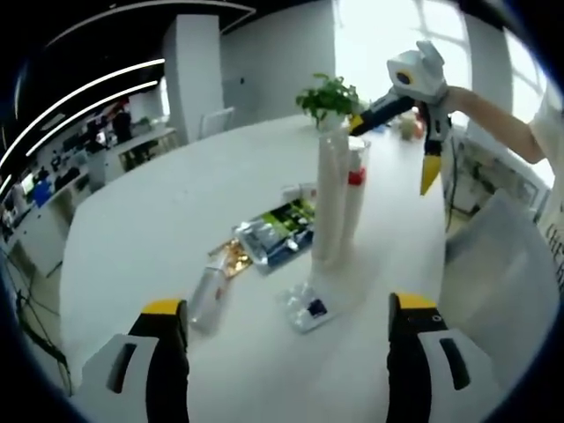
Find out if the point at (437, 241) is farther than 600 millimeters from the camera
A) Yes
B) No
B
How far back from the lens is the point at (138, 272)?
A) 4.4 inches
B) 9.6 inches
B
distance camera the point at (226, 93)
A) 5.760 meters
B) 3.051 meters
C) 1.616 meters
B
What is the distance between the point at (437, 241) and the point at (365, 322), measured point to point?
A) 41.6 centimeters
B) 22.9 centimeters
B
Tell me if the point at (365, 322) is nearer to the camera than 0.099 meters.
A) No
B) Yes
A
